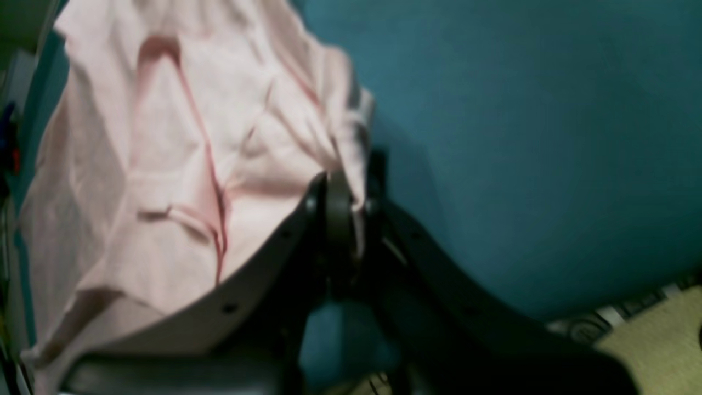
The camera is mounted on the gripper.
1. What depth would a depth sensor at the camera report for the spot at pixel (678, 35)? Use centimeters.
8.1 cm.
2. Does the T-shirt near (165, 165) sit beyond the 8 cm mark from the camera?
yep
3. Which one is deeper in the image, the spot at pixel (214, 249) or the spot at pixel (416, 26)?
It would be the spot at pixel (214, 249).
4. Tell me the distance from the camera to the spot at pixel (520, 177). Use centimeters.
The camera is 10.3 cm from the spot at pixel (520, 177).
